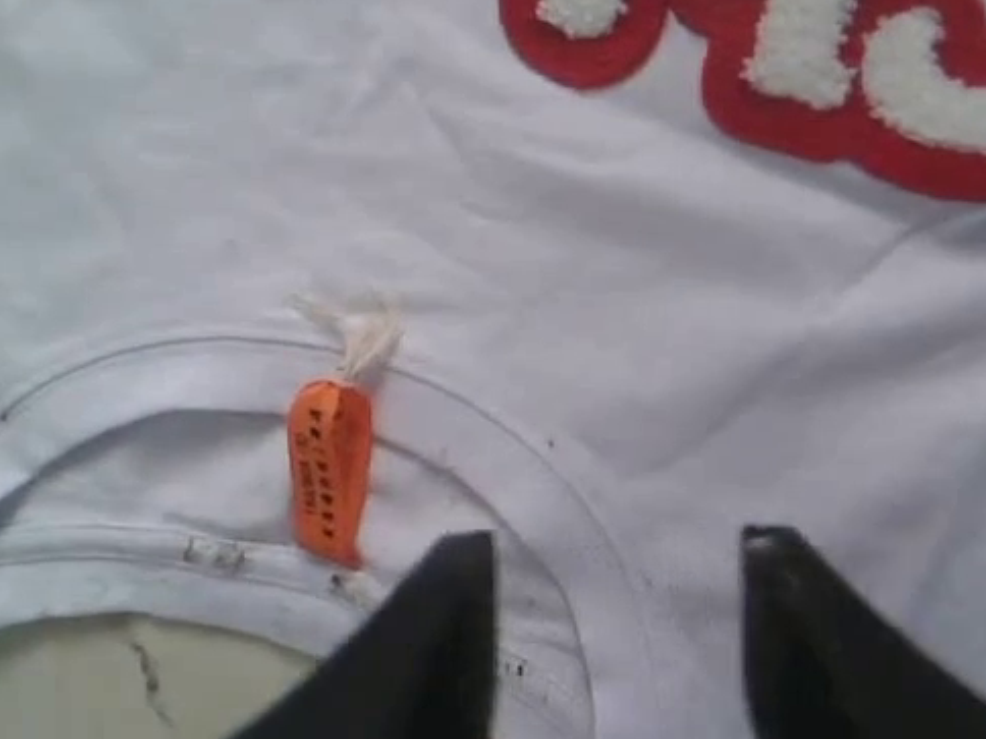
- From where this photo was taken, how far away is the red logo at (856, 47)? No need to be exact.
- It's 22 cm away.
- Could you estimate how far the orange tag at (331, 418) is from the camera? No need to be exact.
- 24 cm, roughly.
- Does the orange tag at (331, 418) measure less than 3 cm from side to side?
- yes
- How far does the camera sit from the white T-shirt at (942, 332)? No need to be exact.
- Somewhere near 23 cm.
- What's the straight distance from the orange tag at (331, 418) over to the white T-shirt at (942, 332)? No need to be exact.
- About 14 cm, straight-line.
